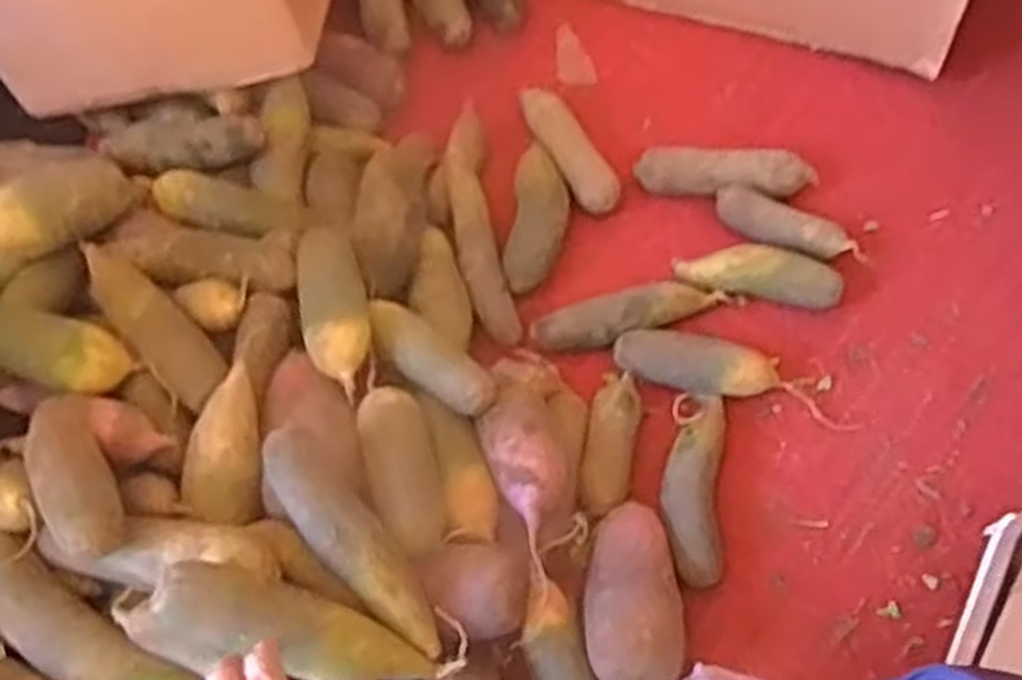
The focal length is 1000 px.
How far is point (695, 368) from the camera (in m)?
0.919
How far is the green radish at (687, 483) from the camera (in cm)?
88.9
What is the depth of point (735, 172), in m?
1.002
